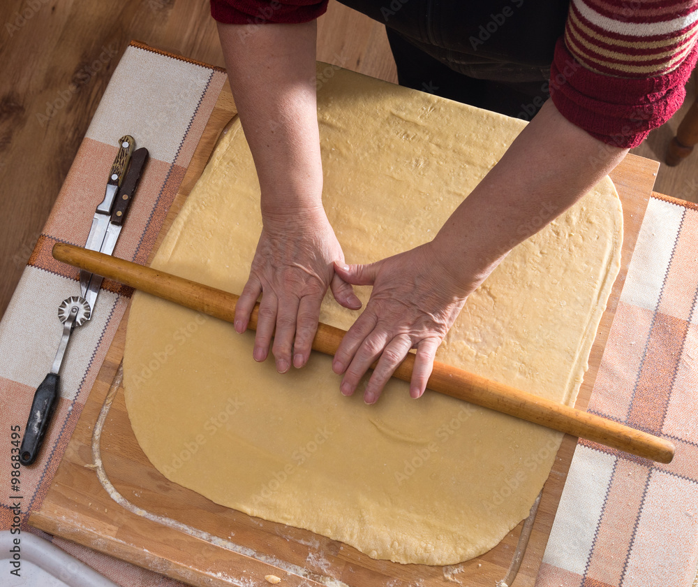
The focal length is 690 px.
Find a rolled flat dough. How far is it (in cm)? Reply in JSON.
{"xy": [305, 415], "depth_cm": 76.8}
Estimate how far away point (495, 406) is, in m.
0.749
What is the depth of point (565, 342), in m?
0.783
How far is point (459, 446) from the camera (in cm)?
75.9
